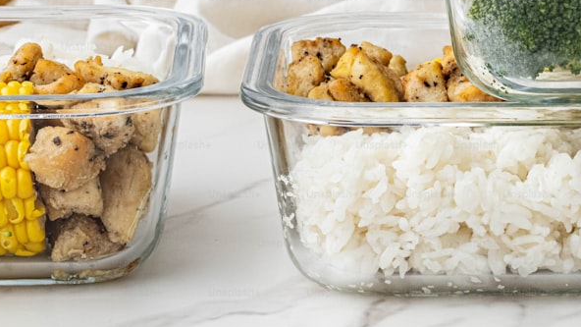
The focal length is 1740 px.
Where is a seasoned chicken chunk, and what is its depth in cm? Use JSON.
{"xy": [125, 191], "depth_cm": 58.9}
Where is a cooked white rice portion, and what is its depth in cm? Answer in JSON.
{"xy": [468, 199], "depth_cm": 57.3}
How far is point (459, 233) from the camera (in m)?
0.583
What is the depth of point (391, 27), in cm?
69.0
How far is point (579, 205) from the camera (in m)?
0.576
